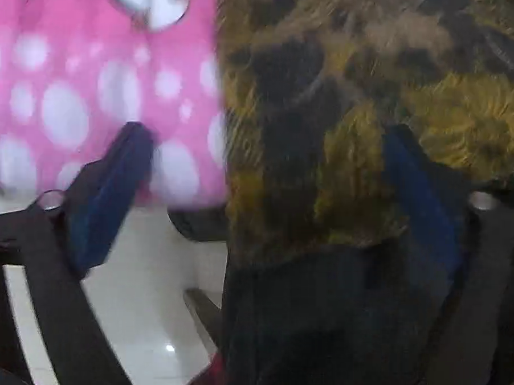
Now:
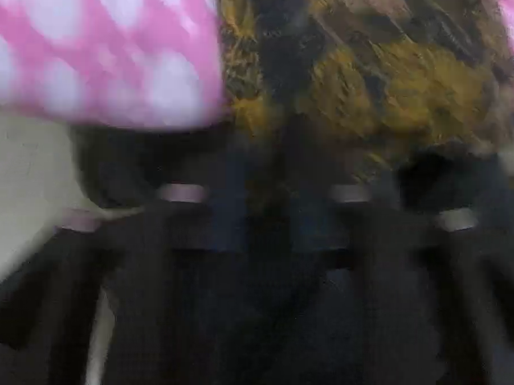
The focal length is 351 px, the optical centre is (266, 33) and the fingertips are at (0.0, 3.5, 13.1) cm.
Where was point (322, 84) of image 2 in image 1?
[334, 152]
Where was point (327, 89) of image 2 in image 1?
[341, 157]
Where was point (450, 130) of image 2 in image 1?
[503, 164]
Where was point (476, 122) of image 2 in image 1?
out of view
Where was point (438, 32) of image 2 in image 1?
[487, 56]
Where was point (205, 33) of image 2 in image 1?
[207, 119]
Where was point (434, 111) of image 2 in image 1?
[479, 151]
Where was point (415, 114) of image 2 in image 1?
[454, 160]
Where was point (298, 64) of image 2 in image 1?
[309, 134]
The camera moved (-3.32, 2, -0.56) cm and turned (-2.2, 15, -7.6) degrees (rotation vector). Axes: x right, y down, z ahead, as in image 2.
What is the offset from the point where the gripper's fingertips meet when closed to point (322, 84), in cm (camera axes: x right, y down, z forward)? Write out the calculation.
Same point in image 1: (334, 152)
Lens distortion: small
With the camera's turn undone = (334, 152) rotated by (2.2, -15, 7.6) degrees = (226, 138)
Shift in x = 226 − 322 = -96 px
Pixels from centre = 226 − 266 = -40 px
Depth = (focal length × move right − pixels from centre × move ahead) ÷ shift = (351 × (-3.32) − (-40) × (-0.56)) ÷ (-96) = (-1165.32 − 22.4) ÷ (-96) = -1187.72 ÷ (-96) = 12.4 cm
Right of the camera = (x − centre x) × depth ÷ focal length = (322 − 266) × 12.4 ÷ 351 = 2.0 cm
Down from the camera = (y − centre y) × depth ÷ focal length = (84 − 33) × 12.4 ÷ 351 = 1.8 cm
Offset = (right, down, depth) − fingertips = (2.0, 1.8, 12.4) − (0.0, 3.5, 13.1) = (2.0, -1.7, -0.7) cm
Between the fingers? no
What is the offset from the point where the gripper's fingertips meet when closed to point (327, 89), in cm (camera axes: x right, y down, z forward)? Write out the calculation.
Same point in image 1: (341, 157)
Lens distortion: small
With the camera's turn undone = (341, 157) rotated by (2.2, -15, 7.6) degrees = (232, 143)
Shift in x = 232 − 327 = -95 px
Pixels from centre = 232 − 266 = -34 px
Depth = (focal length × move right − pixels from centre × move ahead) ÷ shift = (351 × (-3.32) − (-34) × (-0.56)) ÷ (-95) = (-1165.32 − 19.04) ÷ (-95) = -1184.36 ÷ (-95) = 12.5 cm
Right of the camera = (x − centre x) × depth ÷ focal length = (327 − 266) × 12.5 ÷ 351 = 2.2 cm
Down from the camera = (y − centre y) × depth ÷ focal length = (89 − 33) × 12.5 ÷ 351 = 2.0 cm
Offset = (right, down, depth) − fingertips = (2.2, 2.0, 12.5) − (0.0, 3.5, 13.1) = (2.2, -1.5, -0.6) cm
Between the fingers? maybe
